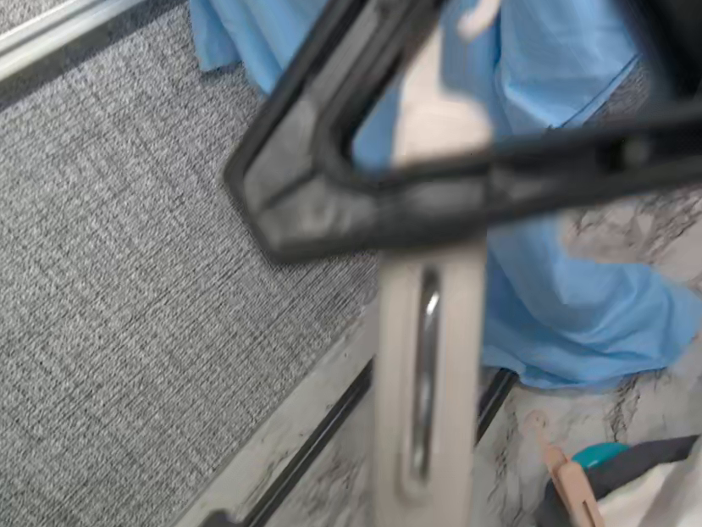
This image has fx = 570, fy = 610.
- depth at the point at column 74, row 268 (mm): 603
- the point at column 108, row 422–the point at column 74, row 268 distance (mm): 166
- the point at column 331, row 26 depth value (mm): 69
